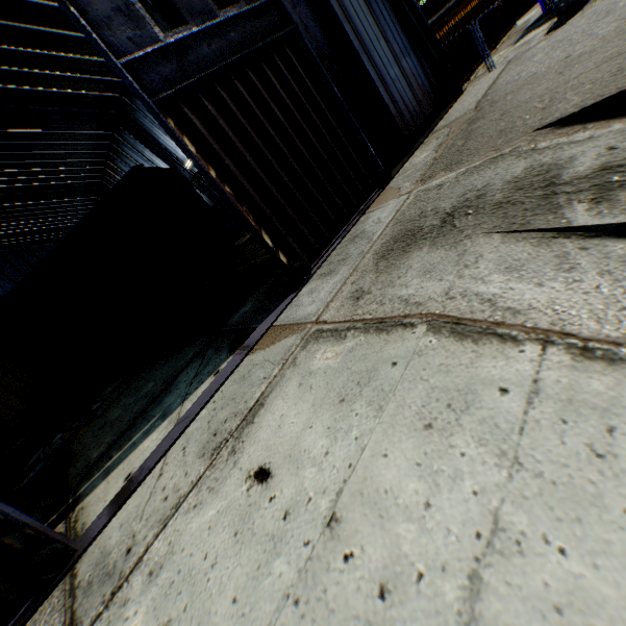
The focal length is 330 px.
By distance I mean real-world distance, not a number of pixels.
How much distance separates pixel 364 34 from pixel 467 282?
983 cm

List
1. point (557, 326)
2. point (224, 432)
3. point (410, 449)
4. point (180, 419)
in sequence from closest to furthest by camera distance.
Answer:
point (410, 449) → point (557, 326) → point (224, 432) → point (180, 419)

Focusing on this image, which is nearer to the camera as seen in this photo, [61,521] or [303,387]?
[303,387]

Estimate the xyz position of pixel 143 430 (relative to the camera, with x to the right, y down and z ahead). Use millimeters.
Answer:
(-3499, 2424, 6942)

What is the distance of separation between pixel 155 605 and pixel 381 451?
2.58m

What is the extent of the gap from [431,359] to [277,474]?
194cm

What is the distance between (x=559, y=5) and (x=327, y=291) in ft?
49.3

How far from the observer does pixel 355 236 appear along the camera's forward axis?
761cm

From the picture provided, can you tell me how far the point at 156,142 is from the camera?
22345 millimetres

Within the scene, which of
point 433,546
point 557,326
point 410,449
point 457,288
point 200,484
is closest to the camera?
point 433,546

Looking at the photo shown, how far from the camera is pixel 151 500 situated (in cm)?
464

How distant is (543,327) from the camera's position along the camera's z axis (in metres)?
3.10

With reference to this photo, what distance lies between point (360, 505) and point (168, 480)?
3.30 m

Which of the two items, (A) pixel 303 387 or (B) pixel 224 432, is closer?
(A) pixel 303 387

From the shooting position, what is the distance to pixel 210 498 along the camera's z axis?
3.84 m

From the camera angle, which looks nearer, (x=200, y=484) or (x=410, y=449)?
(x=410, y=449)

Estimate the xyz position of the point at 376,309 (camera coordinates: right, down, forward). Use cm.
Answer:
(88, -5, 460)

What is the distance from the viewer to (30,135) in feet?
69.3

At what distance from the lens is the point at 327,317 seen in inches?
213

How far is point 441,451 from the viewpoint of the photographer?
270 centimetres

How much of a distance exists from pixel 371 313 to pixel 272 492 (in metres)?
2.51

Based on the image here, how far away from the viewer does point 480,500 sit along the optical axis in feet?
7.76

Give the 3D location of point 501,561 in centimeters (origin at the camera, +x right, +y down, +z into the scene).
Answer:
(117, 154, 211)
